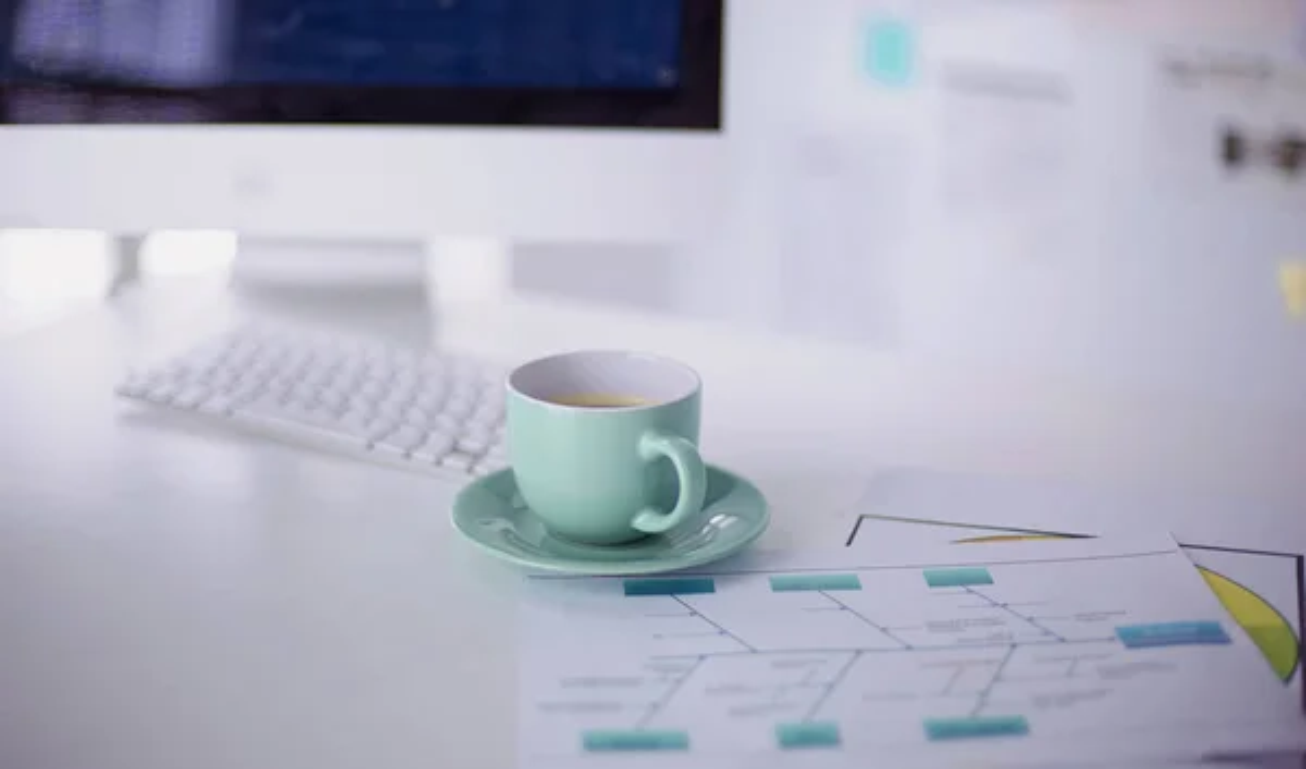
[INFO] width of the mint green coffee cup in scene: 9 centimetres
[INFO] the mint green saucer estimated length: 14 centimetres
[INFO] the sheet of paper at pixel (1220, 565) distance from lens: 90 centimetres
